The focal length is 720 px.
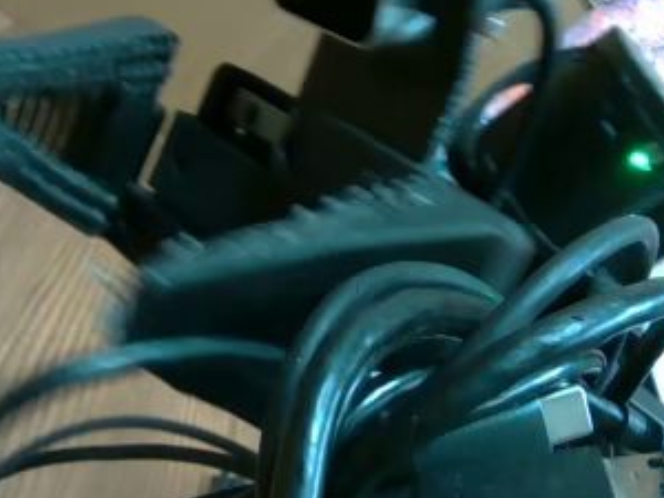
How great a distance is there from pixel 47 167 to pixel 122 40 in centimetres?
4.1

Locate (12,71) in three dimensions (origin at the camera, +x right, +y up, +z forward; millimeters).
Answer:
(-80, 44, 179)

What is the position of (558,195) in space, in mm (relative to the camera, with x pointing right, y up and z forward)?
(73, 17, 238)

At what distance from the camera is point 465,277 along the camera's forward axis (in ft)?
0.436

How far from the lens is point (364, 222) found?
0.441 ft

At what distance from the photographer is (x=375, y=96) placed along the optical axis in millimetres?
205

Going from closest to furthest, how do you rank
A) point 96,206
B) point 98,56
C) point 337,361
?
point 337,361 → point 98,56 → point 96,206

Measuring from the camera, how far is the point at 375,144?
0.181m

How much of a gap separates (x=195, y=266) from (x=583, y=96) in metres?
0.162

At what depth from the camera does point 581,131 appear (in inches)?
9.14

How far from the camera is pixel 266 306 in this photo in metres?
0.124

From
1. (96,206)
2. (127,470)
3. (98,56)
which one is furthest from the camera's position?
(127,470)

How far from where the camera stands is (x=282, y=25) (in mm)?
778

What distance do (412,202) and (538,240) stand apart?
0.108 meters

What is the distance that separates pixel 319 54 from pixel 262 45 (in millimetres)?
600

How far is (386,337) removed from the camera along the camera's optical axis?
0.350ft

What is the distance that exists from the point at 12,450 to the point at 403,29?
43.1cm

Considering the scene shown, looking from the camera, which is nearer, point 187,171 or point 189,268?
point 189,268

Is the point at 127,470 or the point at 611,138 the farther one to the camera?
the point at 127,470

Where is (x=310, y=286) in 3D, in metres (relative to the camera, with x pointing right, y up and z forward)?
(-0.004, -0.007, 0.128)

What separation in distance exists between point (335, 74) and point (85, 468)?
1.364 feet

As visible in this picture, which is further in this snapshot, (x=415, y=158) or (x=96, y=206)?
(x=96, y=206)

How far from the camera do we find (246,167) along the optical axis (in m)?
0.213
